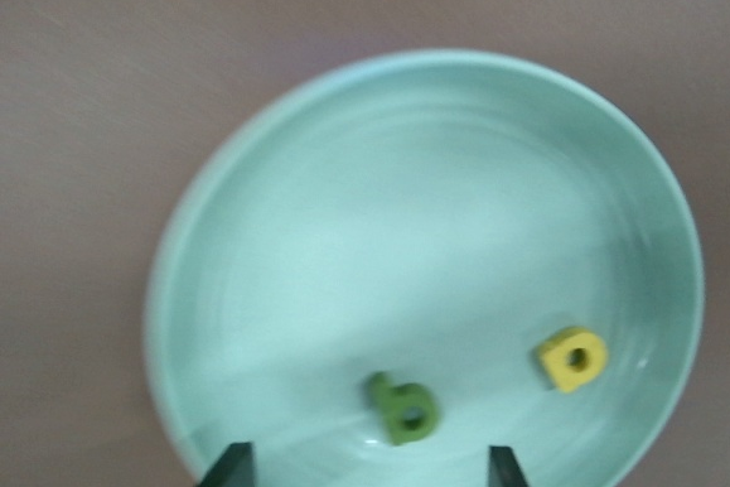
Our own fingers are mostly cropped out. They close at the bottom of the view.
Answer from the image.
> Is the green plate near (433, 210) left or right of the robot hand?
right
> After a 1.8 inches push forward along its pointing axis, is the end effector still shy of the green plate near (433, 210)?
no
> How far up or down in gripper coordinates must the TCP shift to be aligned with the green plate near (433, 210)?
up 3.4 inches
